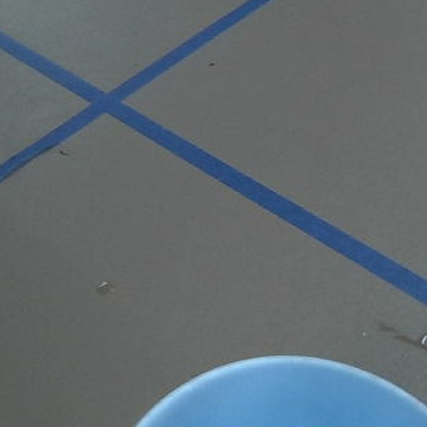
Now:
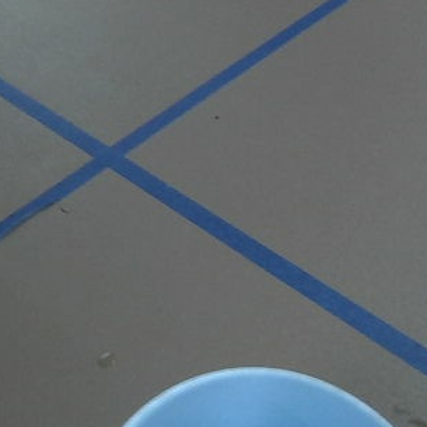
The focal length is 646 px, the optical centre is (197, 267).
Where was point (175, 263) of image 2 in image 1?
[171, 199]
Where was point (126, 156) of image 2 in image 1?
[123, 101]
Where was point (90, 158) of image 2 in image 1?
[88, 104]
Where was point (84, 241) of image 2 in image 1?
[83, 180]
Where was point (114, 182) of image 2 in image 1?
[111, 126]
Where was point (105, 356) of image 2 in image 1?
[104, 284]
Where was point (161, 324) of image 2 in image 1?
[158, 254]
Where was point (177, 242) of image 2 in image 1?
[172, 180]
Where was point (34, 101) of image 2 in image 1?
[32, 52]
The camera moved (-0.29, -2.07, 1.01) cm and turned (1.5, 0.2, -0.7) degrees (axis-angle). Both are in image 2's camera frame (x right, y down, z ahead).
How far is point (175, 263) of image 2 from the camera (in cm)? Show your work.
Same point in image 1: (171, 199)
Lens distortion: small
Without the rotation = (171, 199) rotated by (-1.5, -0.2, 0.7) degrees = (170, 216)
Parallax in y = 216 - 263 = -47 px
Pixels from centre = 216 - 267 = -51 px
Depth = (focal length * move down - pixels from centre * move ahead) / parallax = (646 * (-2.07) - (-51) * 1.01) / (-47) = (-1337.22 - (-51.51)) / (-47) = -1285.71 / (-47) = 27.4 cm
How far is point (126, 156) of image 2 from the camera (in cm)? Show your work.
Same point in image 1: (123, 101)
Lens distortion: small
Without the rotation = (123, 101) rotated by (-1.5, -0.2, 0.7) degrees = (123, 118)
Parallax in y = 118 - 156 = -38 px
Pixels from centre = 118 - 267 = -149 px
Depth = (focal length * move down - pixels from centre * move ahead) / parallax = (646 * (-2.07) - (-149) * 1.01) / (-38) = (-1337.22 - (-150.49)) / (-38) = -1186.73 / (-38) = 31.2 cm
